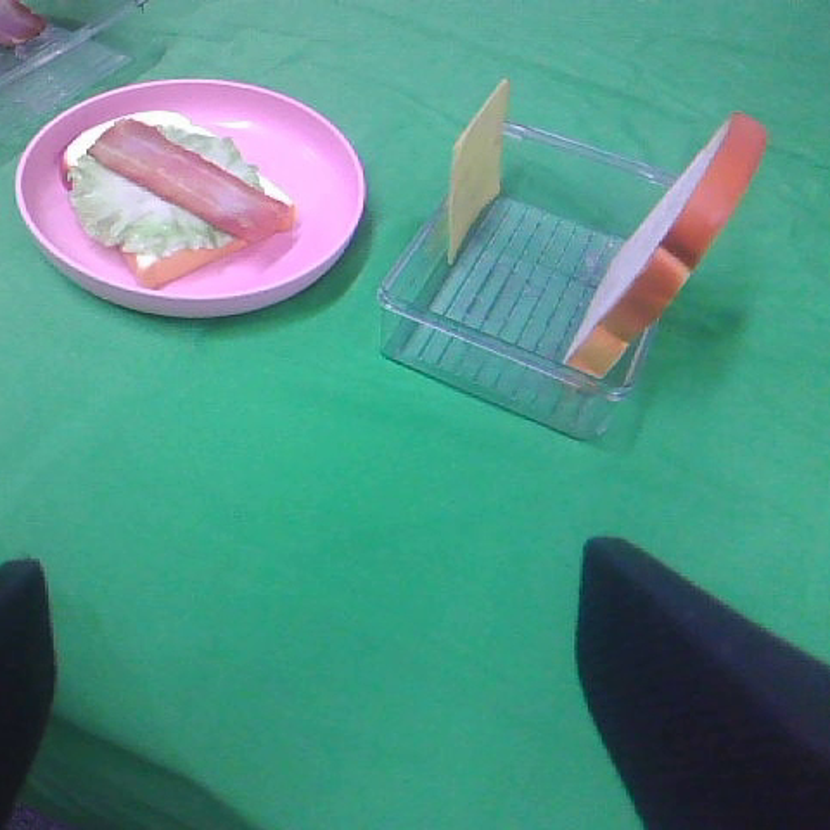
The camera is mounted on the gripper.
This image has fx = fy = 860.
The lateral correction needed for the thin yellow cheese slice at (478, 154) is to the right.
The scene depth at the thin yellow cheese slice at (478, 154) is 51.4 centimeters.
The gripper's vertical error to the thin yellow cheese slice at (478, 154), expressed in its own frame, is 1.5 centimeters up.
